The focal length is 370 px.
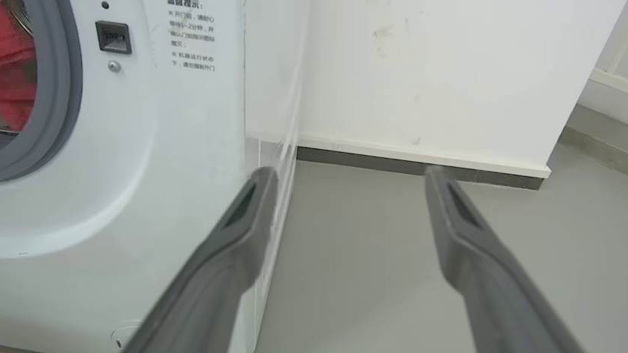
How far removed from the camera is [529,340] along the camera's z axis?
61mm

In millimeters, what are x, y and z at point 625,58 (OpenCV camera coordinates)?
(1123, -426, 1216)

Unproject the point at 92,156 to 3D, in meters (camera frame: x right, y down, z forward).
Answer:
(-0.198, -0.018, 0.349)

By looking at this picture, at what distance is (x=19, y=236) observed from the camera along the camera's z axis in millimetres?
416

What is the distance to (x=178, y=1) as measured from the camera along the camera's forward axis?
9.45 inches

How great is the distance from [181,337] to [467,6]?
874 mm

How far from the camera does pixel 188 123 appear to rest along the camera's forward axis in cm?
29.3

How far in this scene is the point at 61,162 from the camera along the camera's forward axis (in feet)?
1.172

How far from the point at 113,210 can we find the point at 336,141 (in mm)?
679

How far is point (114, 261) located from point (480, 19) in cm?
80.6

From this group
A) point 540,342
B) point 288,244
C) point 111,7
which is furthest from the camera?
point 288,244

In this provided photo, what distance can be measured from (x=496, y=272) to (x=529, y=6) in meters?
0.886

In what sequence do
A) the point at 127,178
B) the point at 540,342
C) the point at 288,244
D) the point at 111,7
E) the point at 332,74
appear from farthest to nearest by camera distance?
the point at 332,74, the point at 288,244, the point at 127,178, the point at 111,7, the point at 540,342

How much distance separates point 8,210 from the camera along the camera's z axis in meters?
0.401

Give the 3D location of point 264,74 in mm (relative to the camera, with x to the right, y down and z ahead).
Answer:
(-45, -94, 339)

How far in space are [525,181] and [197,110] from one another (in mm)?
970

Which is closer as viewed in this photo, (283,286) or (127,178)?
(127,178)

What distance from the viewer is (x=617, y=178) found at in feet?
3.560

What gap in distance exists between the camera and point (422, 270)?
0.745 metres

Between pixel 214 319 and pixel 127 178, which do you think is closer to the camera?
pixel 214 319

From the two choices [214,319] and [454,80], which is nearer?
[214,319]

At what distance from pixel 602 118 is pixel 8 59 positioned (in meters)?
1.701

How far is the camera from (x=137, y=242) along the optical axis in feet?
1.242
